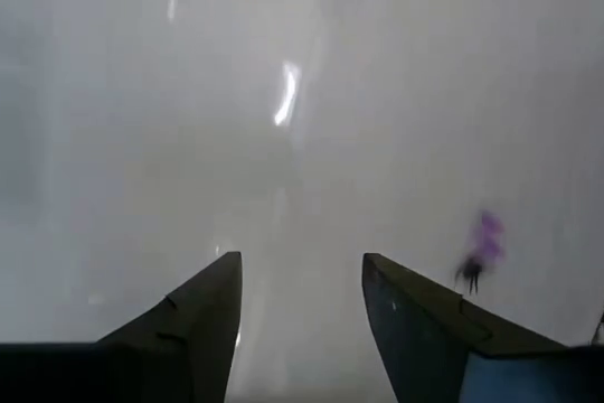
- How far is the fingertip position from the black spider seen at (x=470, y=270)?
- Around 23.8 cm, I'd say.
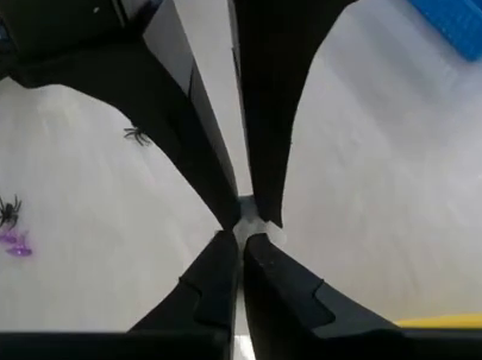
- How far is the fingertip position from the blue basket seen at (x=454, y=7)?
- Around 28.4 cm, I'd say.
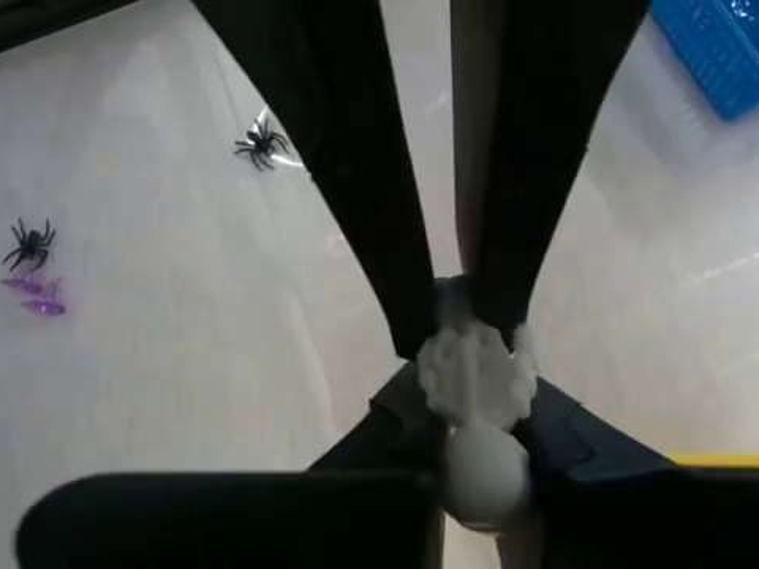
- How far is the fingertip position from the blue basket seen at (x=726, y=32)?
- Around 25.5 cm, I'd say.
